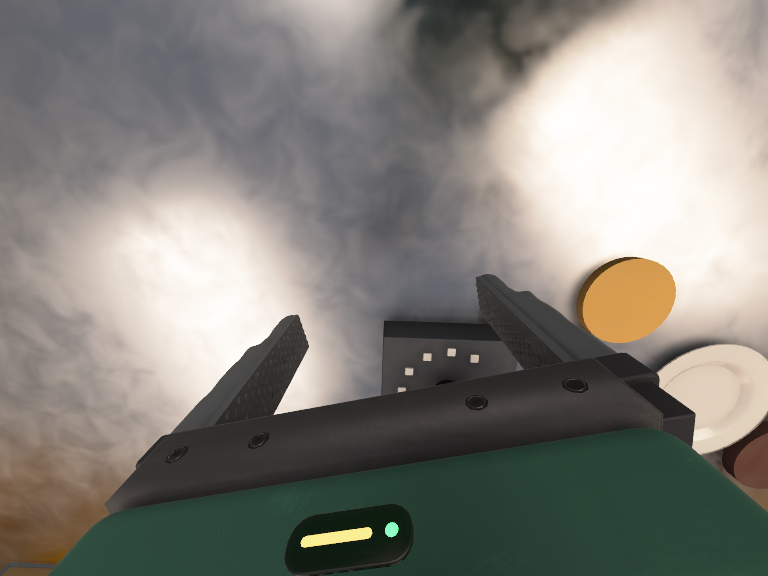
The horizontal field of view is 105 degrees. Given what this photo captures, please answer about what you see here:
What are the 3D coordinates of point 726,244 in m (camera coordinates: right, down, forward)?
(0.409, -0.052, 0.353)

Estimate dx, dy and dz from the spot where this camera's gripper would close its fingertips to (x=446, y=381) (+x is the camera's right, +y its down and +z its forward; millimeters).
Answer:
(72, 96, 170)

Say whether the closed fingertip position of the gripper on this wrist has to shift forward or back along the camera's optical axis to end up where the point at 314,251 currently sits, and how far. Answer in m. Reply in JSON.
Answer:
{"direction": "forward", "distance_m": 0.180}

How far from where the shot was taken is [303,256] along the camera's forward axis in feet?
1.203

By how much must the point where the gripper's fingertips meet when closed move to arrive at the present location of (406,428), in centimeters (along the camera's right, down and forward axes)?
(0.2, 1.4, -12.3)

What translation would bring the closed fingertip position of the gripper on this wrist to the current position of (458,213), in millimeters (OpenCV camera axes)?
(85, -104, 163)

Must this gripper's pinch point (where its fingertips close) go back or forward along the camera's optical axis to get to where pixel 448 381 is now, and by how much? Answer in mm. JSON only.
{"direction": "forward", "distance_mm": 169}

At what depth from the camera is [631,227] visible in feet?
1.146

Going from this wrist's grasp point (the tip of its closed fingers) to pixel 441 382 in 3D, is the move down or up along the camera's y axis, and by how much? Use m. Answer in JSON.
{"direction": "down", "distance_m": 0.098}

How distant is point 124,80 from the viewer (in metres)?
0.314

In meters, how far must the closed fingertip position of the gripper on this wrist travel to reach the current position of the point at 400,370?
0.190

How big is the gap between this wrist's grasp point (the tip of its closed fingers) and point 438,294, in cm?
20.4

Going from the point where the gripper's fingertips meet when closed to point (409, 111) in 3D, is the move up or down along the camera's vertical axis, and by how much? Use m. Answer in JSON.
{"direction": "up", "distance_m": 0.206}

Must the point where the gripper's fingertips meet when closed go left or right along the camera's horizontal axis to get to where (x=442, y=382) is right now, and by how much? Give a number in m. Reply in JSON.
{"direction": "right", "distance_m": 0.067}

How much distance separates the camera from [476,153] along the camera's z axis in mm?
329

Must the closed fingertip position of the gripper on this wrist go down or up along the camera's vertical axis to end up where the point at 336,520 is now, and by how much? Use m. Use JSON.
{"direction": "down", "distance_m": 0.020}

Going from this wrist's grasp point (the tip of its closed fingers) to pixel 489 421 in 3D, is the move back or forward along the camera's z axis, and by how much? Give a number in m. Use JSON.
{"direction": "back", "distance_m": 0.126}
